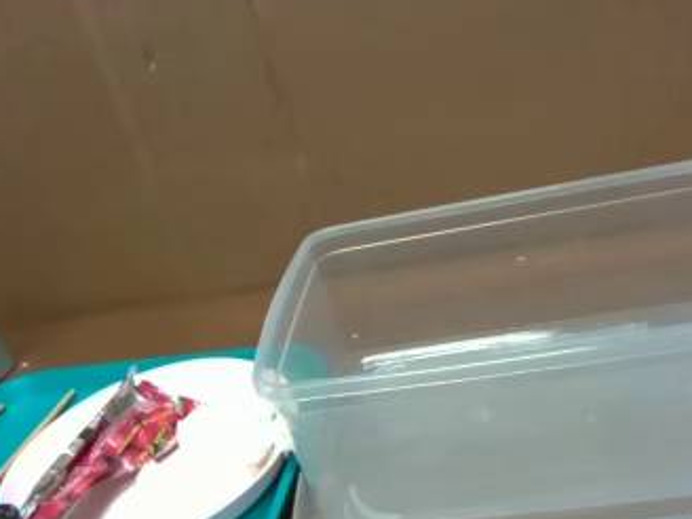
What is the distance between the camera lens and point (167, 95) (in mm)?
601

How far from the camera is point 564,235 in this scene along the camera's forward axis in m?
0.434

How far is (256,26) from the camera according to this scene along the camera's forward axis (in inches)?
22.26

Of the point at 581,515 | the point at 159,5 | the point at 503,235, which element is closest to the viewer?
the point at 581,515

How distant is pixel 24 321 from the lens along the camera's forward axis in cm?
73.0

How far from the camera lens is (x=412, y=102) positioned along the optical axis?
0.574m

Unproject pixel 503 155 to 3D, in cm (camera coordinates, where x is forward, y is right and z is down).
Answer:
(58.2, 13.3, -8.8)

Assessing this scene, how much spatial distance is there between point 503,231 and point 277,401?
209 mm

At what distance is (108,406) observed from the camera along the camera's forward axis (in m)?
0.436

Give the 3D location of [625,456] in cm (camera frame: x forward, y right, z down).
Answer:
(29.3, 12.3, 8.7)

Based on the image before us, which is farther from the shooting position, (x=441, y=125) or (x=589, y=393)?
(x=441, y=125)

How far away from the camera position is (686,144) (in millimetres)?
556

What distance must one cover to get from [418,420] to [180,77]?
16.24 inches

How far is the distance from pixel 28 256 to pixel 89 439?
349mm

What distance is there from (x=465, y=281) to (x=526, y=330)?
55mm

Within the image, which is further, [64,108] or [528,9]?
[64,108]

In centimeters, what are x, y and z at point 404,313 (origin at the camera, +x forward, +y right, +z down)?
(46.1, 3.9, 3.7)

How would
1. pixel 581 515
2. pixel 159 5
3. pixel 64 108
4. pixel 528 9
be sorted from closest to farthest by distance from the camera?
pixel 581 515, pixel 528 9, pixel 159 5, pixel 64 108

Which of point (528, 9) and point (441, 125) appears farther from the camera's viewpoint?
point (441, 125)

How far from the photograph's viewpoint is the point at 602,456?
0.966 ft

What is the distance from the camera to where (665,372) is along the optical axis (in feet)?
0.876

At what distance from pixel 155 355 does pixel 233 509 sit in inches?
10.21

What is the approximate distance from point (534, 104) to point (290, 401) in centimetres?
37.2
